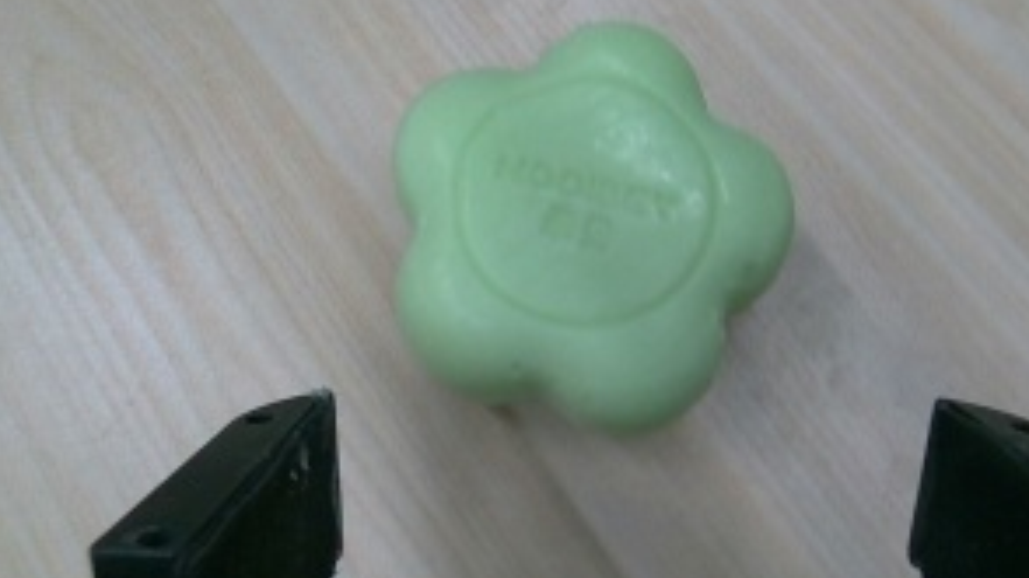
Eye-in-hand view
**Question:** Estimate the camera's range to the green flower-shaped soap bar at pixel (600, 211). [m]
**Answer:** 0.113 metres

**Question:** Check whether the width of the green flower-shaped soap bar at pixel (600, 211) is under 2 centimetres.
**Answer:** no

